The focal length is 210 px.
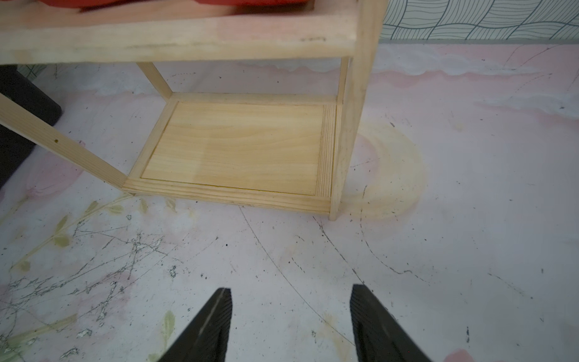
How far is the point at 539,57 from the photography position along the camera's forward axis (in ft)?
1.14

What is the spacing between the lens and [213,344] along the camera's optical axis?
7.2 centimetres

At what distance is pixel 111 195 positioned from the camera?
1.068 ft

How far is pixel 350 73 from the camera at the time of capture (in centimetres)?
9.6

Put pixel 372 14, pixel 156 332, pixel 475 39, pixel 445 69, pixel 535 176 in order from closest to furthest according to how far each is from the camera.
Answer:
1. pixel 372 14
2. pixel 156 332
3. pixel 535 176
4. pixel 445 69
5. pixel 475 39

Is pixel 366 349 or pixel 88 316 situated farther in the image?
pixel 88 316

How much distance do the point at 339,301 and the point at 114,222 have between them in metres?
0.32

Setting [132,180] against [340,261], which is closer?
[340,261]

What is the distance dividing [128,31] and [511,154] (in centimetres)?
41.8

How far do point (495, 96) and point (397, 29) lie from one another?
0.21 m

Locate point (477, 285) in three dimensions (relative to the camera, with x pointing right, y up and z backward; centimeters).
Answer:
(19.7, -10.1, -22.4)

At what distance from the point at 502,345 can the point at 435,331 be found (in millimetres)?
56

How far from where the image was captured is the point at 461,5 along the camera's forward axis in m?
0.37

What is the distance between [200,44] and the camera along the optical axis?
9.4 centimetres

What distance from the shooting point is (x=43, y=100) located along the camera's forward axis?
0.39 m

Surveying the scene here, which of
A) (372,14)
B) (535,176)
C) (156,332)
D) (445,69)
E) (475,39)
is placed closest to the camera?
(372,14)

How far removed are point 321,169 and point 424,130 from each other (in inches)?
6.69

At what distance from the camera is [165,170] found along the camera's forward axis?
30.8 cm

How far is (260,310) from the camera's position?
0.24 meters

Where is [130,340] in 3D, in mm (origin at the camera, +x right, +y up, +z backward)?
(-175, -163, -236)

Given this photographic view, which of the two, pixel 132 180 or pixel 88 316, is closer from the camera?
pixel 88 316

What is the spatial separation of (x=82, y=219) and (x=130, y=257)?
11.2 cm

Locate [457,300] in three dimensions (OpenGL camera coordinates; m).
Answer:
(0.173, -0.114, -0.220)
